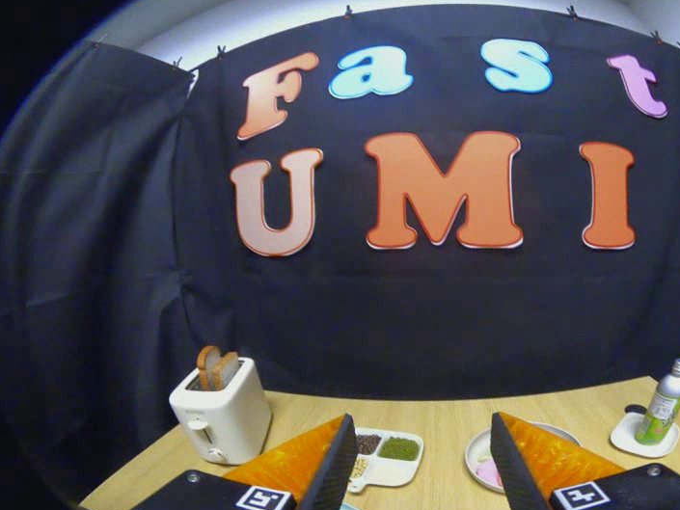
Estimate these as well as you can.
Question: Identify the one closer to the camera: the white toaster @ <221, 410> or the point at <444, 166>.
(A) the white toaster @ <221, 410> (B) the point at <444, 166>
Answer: A

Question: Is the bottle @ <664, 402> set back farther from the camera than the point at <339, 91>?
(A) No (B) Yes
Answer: A

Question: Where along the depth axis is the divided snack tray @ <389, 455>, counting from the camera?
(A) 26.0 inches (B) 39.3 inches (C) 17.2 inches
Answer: C

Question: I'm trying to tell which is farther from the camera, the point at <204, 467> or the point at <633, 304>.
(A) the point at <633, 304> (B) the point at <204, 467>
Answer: A

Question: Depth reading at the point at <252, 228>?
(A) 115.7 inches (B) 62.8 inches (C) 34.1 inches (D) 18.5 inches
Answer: C

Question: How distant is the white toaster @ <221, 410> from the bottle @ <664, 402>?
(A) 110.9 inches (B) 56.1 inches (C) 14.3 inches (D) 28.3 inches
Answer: D

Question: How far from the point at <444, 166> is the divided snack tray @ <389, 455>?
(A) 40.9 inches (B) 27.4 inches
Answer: B

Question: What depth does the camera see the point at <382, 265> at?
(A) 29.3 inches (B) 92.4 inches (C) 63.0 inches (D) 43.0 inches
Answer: A

